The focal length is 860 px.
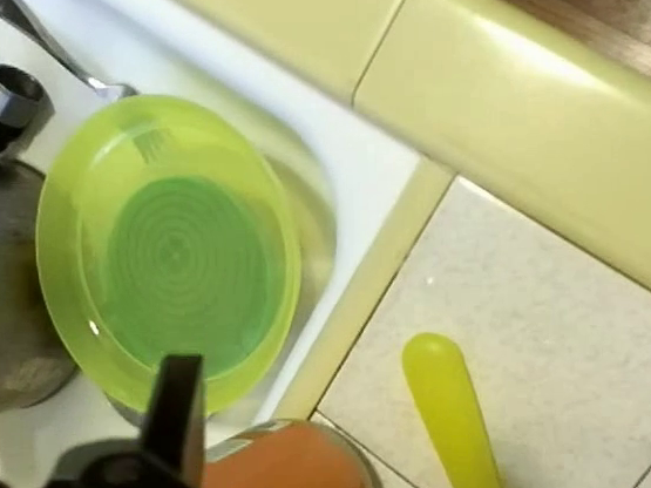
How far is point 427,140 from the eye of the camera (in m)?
0.305

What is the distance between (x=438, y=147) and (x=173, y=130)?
234 mm

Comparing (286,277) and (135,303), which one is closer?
(286,277)

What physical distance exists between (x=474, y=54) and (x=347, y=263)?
0.325 ft

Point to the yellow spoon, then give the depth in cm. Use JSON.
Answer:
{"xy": [456, 435], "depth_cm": 30.9}

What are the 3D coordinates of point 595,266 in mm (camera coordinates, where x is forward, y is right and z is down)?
(289, 88, 8)

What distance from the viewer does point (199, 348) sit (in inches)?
19.93

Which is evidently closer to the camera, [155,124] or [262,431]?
[262,431]

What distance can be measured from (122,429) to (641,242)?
0.423 metres

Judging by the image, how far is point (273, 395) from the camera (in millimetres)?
369

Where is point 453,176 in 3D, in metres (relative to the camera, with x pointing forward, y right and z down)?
(0.310, 0.045, -0.023)

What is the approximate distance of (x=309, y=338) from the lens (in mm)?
359

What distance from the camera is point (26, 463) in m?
0.639

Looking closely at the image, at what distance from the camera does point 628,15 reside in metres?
1.127

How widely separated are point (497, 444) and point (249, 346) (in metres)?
0.212

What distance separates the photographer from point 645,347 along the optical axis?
28.4 cm

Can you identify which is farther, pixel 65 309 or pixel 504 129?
pixel 65 309

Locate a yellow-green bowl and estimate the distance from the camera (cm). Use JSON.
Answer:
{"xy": [170, 248], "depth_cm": 51.1}

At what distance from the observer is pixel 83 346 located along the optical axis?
0.524 meters
